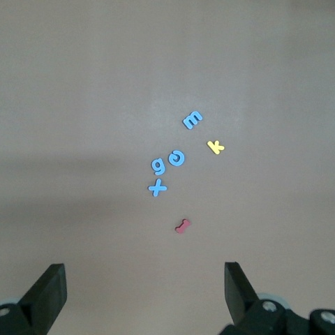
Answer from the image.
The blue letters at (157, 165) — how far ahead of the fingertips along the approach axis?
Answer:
40.1 centimetres.
